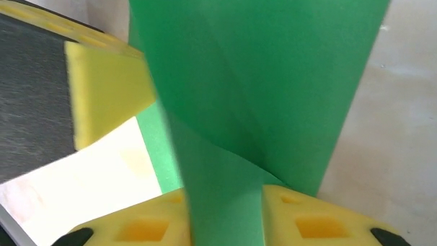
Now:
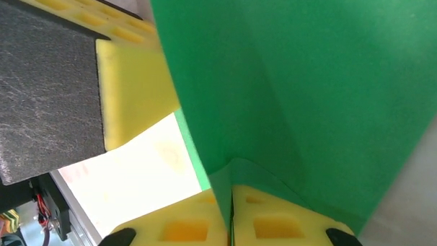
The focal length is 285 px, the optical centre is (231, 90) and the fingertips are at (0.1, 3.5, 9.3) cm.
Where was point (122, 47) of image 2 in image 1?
[90, 48]
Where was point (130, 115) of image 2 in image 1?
[99, 114]
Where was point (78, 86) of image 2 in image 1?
[48, 87]
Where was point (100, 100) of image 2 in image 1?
[70, 100]
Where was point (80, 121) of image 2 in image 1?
[49, 122]
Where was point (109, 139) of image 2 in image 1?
[78, 138]
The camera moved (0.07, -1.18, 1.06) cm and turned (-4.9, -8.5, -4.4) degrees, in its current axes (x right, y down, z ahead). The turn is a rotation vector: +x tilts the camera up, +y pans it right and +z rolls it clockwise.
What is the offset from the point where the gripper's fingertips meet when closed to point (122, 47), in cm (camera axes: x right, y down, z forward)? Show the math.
Same point in image 1: (90, 48)
Lens distortion: small
Without the rotation = (90, 48) rotated by (4.9, 8.5, 4.4) degrees = (142, 17)
Shift in y = 17 - 47 = -30 px
Pixels from centre = 17 - 90 = -73 px
Depth = (focal length * move down - pixels from centre * move ahead) / shift = (285 * (-1.18) - (-73) * 1.06) / (-30) = (-336.3 - (-77.38)) / (-30) = -258.92 / (-30) = 8.6 cm
Right of the camera = (x - centre x) * depth / focal length = (122 - 231) * 8.6 / 285 = -3.3 cm
Down from the camera = (y - centre y) * depth / focal length = (47 - 90) * 8.6 / 285 = -1.3 cm
From the fingertips = (right, down, depth) - fingertips = (-3.3, -1.3, 8.6) - (0.1, 3.5, 9.3) = (-3.4, -4.8, -0.7) cm
Between the fingers? no
